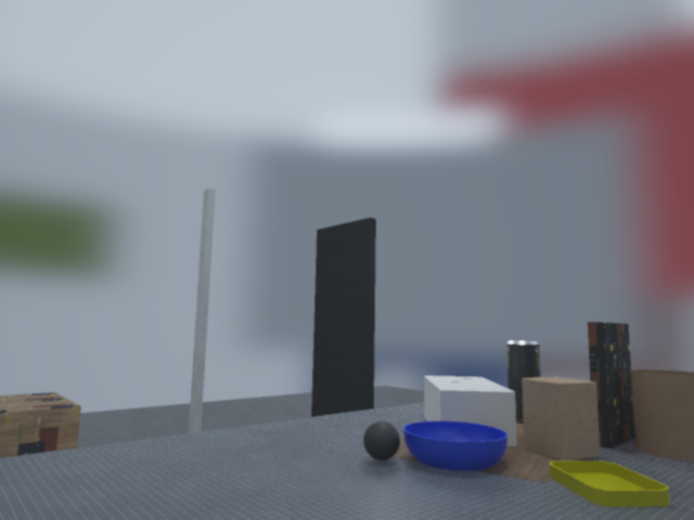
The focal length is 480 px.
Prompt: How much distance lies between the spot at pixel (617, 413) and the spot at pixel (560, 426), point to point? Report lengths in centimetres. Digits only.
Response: 15

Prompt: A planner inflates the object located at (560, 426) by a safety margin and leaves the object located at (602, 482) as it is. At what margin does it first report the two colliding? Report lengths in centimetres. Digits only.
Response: 5

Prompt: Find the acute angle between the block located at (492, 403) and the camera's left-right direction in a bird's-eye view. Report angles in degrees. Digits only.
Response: 87

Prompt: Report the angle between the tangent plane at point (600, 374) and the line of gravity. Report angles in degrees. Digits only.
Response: 0

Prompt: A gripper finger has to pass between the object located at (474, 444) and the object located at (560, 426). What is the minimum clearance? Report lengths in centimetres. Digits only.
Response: 6

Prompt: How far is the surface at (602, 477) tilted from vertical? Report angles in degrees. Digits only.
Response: 88

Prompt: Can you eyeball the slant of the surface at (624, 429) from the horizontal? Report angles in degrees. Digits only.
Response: 90

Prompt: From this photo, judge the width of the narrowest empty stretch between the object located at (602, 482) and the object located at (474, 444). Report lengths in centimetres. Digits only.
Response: 5

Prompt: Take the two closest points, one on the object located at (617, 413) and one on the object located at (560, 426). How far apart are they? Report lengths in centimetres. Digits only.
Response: 4

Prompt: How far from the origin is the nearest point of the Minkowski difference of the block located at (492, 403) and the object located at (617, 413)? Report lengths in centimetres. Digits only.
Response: 11

